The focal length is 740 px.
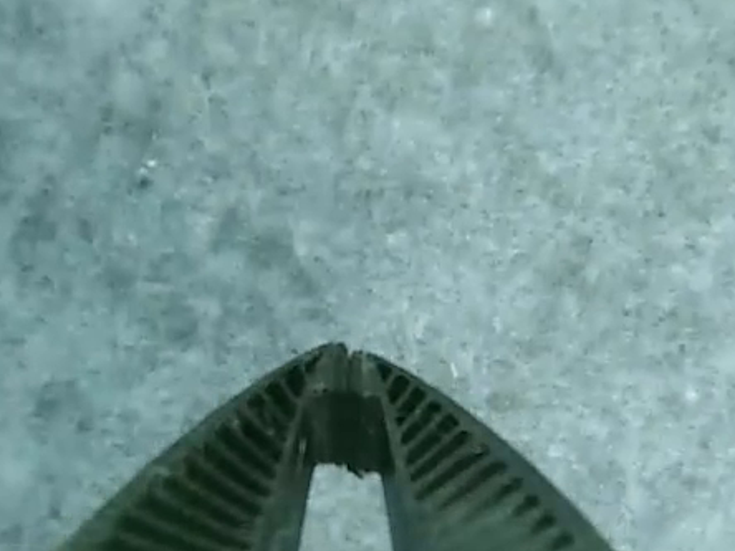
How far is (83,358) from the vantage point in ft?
0.447

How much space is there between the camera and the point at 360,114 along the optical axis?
5.61 inches

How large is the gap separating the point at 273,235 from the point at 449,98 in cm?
4.3

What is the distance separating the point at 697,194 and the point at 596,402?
0.155ft

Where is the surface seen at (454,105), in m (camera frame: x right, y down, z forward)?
(0.017, -0.034, 0.144)

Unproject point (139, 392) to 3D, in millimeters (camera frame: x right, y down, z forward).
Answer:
(-40, 21, 137)

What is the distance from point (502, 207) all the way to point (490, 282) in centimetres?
1.5

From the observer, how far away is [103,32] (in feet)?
0.455

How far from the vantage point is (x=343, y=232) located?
5.57 inches

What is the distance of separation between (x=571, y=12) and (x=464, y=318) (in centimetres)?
6.6

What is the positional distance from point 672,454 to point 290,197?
0.090m

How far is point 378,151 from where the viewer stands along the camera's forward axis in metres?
0.143

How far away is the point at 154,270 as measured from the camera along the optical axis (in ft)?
0.452

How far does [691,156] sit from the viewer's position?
0.148 m

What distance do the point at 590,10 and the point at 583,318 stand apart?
2.46 inches

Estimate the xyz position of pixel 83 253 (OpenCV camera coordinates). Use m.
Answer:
(-0.051, -0.004, 0.137)

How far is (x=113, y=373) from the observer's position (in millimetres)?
137

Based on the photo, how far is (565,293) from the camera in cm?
14.5
